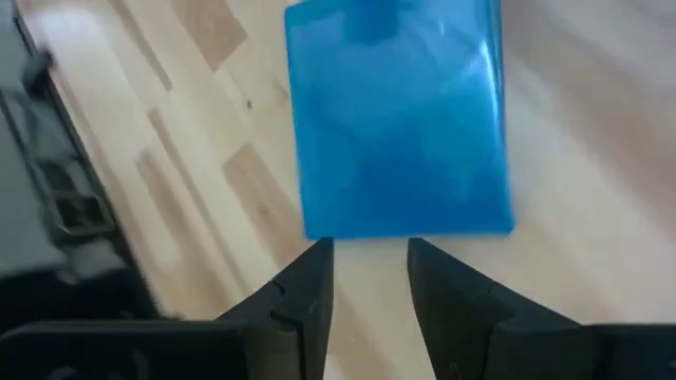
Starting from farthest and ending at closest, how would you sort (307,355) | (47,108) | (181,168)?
(47,108), (181,168), (307,355)

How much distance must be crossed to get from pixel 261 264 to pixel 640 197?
25.8 centimetres

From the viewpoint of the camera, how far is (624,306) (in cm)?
19.0

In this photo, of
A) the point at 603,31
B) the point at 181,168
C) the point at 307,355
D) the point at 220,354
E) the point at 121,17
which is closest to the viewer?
the point at 220,354

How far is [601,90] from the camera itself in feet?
0.638

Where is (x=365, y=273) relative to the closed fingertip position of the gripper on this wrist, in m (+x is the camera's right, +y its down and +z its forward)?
(0.009, 0.041, 0.141)

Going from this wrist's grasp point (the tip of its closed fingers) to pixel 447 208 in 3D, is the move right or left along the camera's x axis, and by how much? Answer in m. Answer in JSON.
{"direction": "right", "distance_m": 0.054}

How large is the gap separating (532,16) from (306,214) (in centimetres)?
19.1

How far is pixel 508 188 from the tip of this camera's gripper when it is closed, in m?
0.123

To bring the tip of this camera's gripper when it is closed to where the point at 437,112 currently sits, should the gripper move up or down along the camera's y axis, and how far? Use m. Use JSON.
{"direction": "up", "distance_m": 0.067}

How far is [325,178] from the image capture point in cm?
23.5

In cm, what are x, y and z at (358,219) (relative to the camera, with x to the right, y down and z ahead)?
(1.3, 1.7, 22.7)

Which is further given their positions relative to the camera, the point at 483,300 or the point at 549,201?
the point at 549,201

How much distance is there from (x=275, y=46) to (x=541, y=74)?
0.197 m

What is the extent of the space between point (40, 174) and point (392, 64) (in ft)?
1.198

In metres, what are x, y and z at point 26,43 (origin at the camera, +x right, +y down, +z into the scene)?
(-0.385, -0.184, 0.418)

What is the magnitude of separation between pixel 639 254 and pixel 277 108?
258mm

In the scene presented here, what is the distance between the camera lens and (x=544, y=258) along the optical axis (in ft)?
0.674

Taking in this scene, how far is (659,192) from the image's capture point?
184mm

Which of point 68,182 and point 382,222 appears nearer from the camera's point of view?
point 382,222

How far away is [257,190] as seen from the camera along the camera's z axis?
0.944ft

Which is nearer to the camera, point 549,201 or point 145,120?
point 549,201

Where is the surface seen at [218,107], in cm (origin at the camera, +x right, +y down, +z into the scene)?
(-10.8, -7.6, 30.4)

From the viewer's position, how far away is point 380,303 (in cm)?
24.6

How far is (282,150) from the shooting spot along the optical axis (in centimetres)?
27.8

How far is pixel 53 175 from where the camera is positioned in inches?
13.75

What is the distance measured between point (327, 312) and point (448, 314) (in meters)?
0.031
